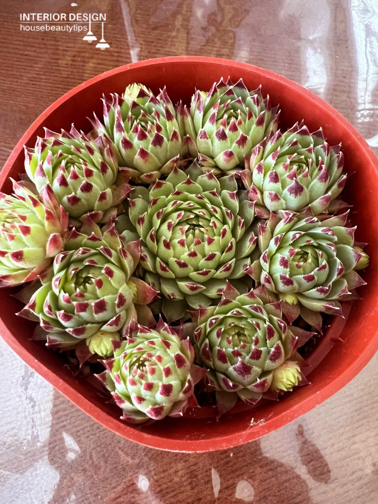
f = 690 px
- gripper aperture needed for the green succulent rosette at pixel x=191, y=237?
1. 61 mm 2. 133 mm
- 1
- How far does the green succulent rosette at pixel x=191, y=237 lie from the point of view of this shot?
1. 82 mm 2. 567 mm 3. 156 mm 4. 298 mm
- 4
